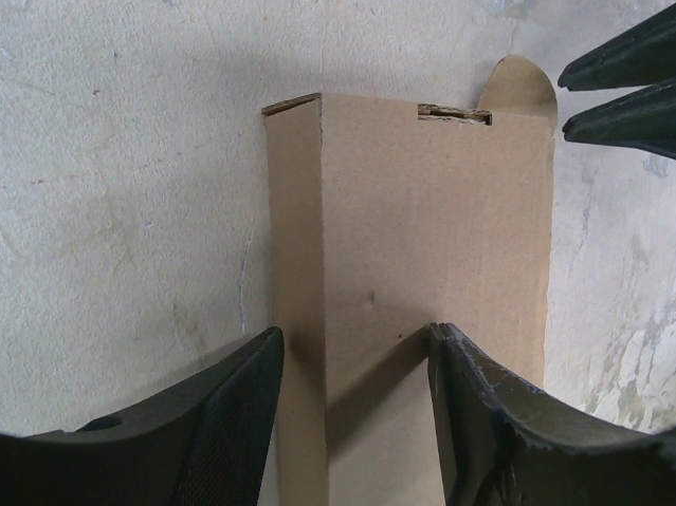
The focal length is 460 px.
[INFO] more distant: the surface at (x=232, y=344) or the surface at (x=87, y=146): The surface at (x=232, y=344).
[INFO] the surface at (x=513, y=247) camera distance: 6 inches.
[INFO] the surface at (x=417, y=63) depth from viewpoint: 7 inches.
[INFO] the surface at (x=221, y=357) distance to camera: 7 inches.
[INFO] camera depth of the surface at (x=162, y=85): 6 inches.
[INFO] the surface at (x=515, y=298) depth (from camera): 6 inches.
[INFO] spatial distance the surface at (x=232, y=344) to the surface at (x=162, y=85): 4 inches.
